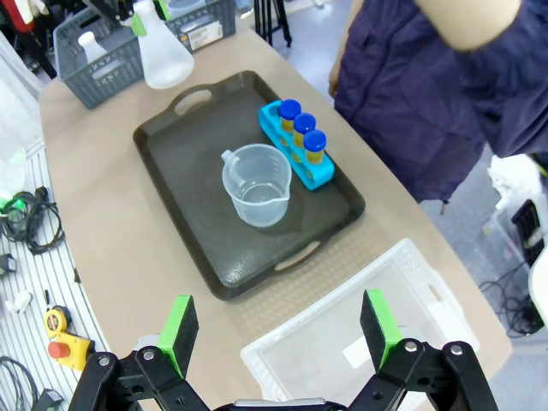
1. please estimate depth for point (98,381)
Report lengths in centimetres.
About 7.6 centimetres from the camera.
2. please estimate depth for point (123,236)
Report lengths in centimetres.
About 52.0 centimetres from the camera.
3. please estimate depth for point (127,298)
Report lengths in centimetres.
About 48.0 centimetres from the camera.
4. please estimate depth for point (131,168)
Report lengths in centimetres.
About 57.0 centimetres from the camera.
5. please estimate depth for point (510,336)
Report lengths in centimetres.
About 121.1 centimetres from the camera.
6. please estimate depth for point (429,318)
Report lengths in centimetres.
About 44.2 centimetres from the camera.
